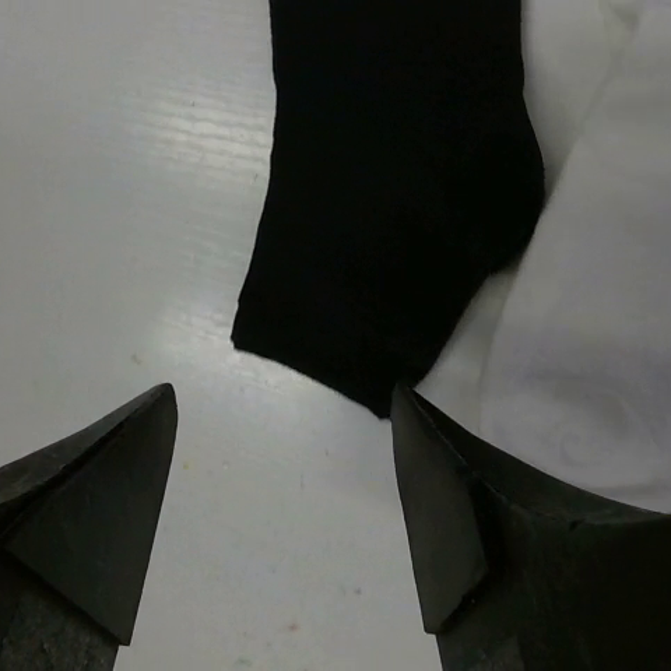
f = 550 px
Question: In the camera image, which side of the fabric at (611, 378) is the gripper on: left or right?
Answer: Left

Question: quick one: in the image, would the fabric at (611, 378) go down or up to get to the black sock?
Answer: Up

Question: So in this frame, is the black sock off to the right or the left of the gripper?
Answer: Right

